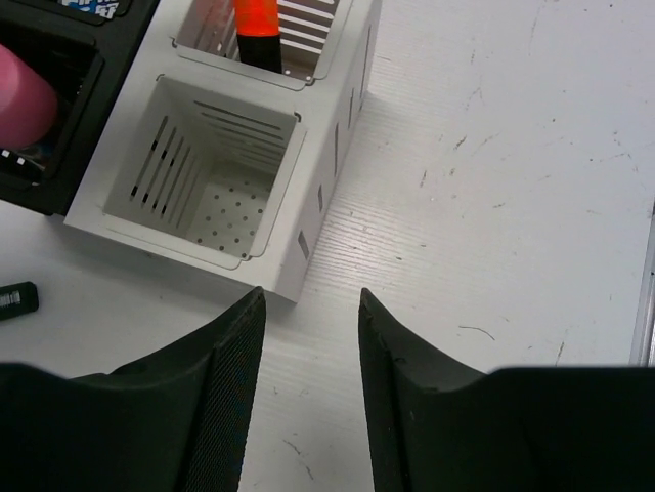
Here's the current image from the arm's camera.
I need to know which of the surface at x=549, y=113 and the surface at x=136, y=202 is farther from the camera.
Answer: I think the surface at x=549, y=113.
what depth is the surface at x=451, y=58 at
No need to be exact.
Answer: It's about 343 millimetres away.
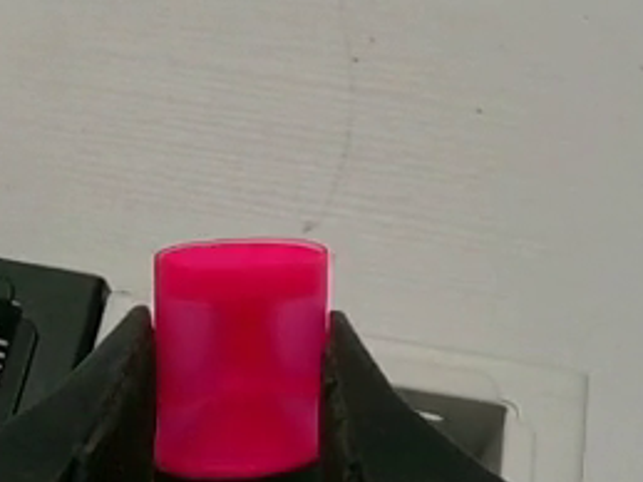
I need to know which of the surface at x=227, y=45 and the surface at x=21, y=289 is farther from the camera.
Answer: I think the surface at x=227, y=45.
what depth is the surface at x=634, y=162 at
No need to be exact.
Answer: It's about 381 millimetres away.
